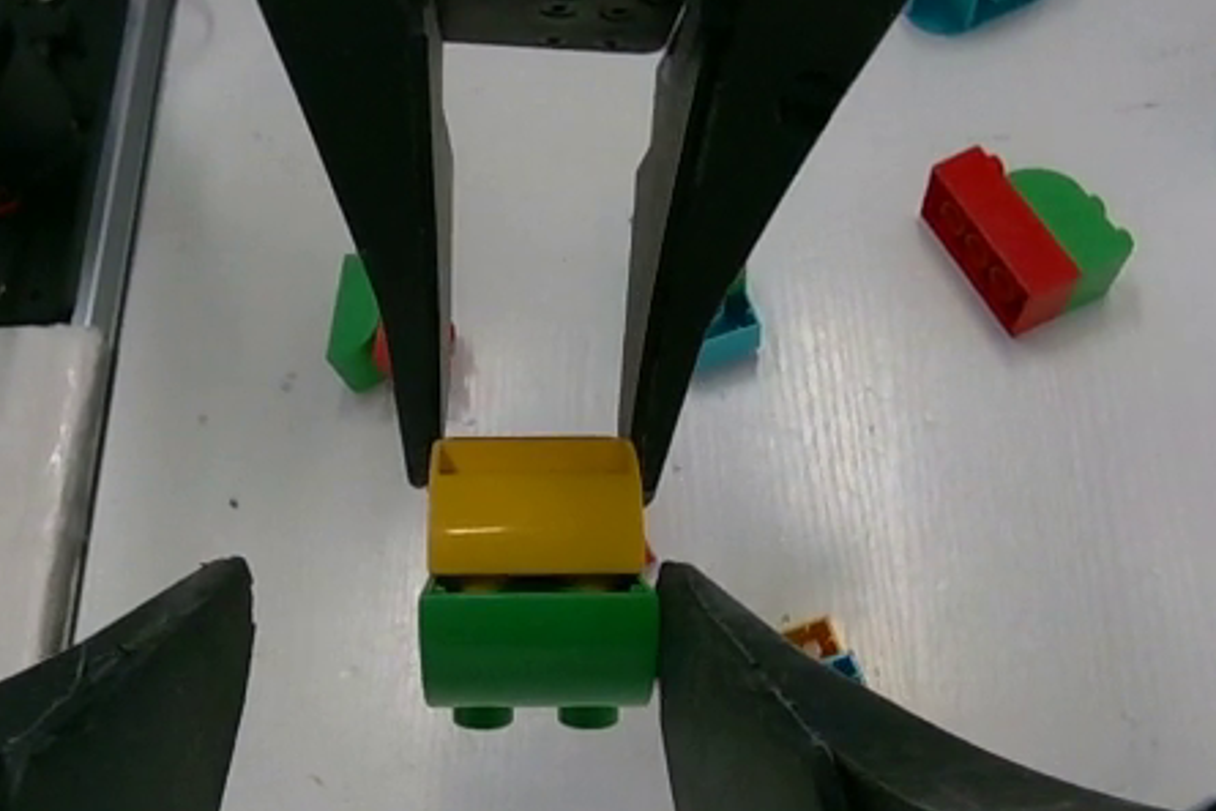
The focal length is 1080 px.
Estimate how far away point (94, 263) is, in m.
0.490
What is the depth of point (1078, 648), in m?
0.352
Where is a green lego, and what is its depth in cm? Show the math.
Position in the image: (569, 648)
Edge pixels: (538, 588), (538, 705)
Span in the image = 705 - 588 = 117 px
Real span ≈ 1.6 cm
Distance from the camera = focal length · real span / span in the image = 1080 · 1.6 / 117 = 14.8 cm
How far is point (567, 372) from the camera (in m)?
0.427
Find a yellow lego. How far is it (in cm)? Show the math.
Position in the image: (523, 506)
Edge pixels: (430, 507), (643, 507)
Span in the image = 643 - 430 = 213 px
Real span ≈ 3.1 cm
Distance from the camera = focal length · real span / span in the image = 1080 · 3.1 / 213 = 15.7 cm
